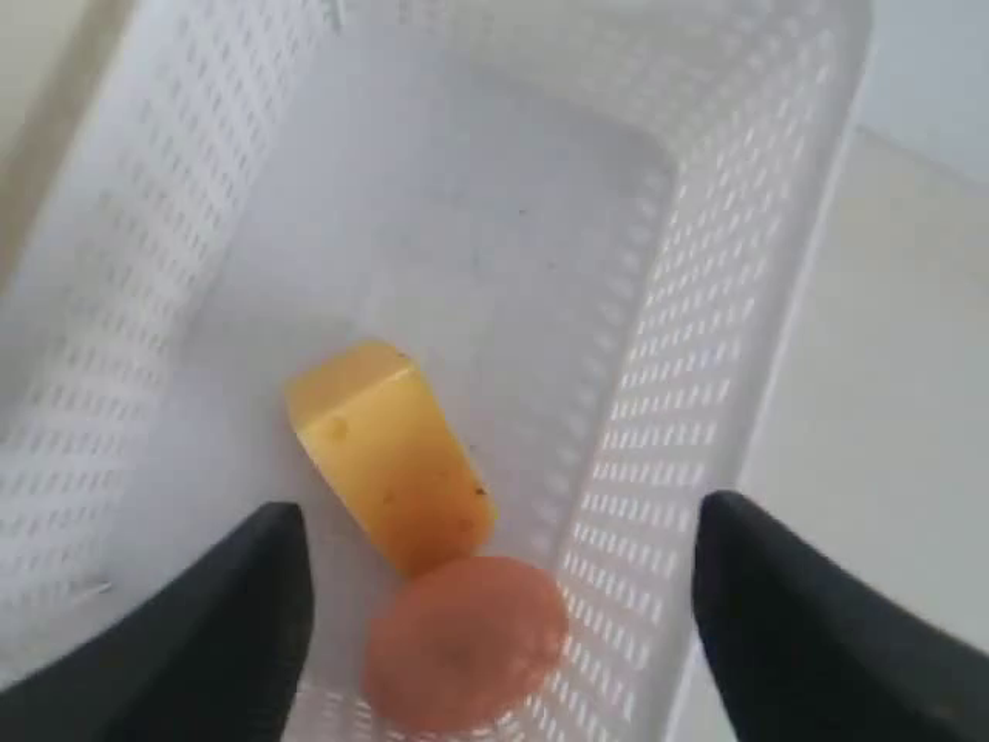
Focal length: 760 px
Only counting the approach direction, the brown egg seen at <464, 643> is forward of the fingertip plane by 5.0 cm.
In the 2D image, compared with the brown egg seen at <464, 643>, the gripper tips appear higher.
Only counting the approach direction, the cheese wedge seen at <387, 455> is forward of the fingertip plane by 7.1 cm.
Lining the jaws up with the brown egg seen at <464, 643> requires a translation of 0.8 cm left and 6.2 cm down.
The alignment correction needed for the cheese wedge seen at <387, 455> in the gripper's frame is 2.7 cm left and 2.2 cm down.
